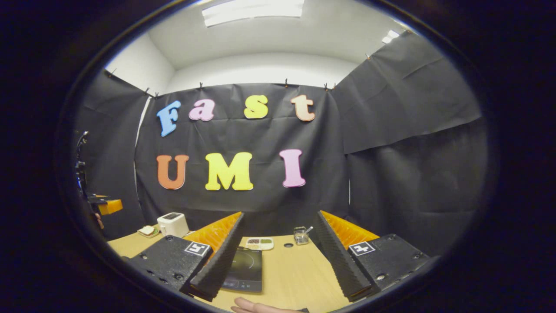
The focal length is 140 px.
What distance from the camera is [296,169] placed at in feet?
3.35

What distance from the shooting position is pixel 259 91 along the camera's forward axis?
1171 mm

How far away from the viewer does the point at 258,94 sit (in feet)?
3.82

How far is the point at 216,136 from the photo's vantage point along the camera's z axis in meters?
1.04

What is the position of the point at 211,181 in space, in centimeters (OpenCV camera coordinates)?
(-50.7, 18.1, 95.5)

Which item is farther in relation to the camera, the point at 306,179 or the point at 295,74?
the point at 295,74

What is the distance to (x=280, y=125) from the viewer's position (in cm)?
110.5

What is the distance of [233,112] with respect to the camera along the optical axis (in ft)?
3.62

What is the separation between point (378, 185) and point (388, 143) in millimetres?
290

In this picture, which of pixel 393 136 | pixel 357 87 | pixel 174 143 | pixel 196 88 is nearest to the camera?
pixel 393 136

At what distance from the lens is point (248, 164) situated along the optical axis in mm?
1018

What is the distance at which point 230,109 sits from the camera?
1108 mm

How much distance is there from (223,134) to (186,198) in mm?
673

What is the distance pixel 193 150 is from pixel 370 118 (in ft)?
4.38

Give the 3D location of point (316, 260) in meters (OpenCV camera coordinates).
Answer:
(0.176, 0.535, 0.472)

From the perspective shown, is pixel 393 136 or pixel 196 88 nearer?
pixel 393 136

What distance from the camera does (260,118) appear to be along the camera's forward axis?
111.4 centimetres

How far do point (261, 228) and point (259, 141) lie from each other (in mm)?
764

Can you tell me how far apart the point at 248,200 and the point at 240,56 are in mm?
2215

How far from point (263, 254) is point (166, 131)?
1347 mm

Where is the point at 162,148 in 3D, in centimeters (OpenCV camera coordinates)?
(-105.6, -12.1, 92.4)

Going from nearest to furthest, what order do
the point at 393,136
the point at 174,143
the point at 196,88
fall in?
the point at 393,136, the point at 174,143, the point at 196,88

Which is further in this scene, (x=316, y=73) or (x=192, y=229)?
(x=316, y=73)
